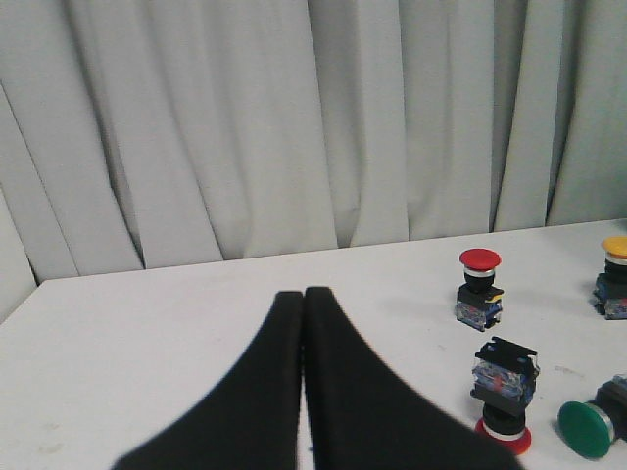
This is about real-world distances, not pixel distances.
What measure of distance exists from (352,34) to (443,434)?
0.56m

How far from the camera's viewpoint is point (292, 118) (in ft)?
2.02

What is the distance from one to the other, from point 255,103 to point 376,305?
0.951ft

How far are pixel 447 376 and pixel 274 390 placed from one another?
0.42 meters

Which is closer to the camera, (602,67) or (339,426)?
(339,426)

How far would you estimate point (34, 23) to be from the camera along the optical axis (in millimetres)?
548

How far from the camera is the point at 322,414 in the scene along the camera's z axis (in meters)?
0.07

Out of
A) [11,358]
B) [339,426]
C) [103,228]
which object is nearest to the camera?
[339,426]

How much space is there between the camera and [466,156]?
650mm

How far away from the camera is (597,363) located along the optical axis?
45.1 centimetres

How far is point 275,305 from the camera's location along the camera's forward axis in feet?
0.36

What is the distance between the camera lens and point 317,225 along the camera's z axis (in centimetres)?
68.7

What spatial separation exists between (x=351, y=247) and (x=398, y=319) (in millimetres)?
195

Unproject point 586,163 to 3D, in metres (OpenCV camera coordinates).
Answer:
(0.368, -0.071, 0.659)

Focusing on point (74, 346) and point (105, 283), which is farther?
point (105, 283)

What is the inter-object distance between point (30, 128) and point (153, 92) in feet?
0.52

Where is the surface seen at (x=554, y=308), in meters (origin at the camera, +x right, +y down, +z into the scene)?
(0.265, 0.103, 0.536)

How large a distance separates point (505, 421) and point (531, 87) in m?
0.43

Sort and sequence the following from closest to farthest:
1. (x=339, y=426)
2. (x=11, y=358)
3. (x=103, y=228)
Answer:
(x=339, y=426) → (x=11, y=358) → (x=103, y=228)

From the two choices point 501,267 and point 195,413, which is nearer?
point 195,413

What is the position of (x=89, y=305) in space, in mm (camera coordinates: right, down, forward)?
(-292, 118, 636)

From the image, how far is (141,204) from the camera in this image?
0.64 m

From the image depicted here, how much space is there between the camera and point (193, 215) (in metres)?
0.66
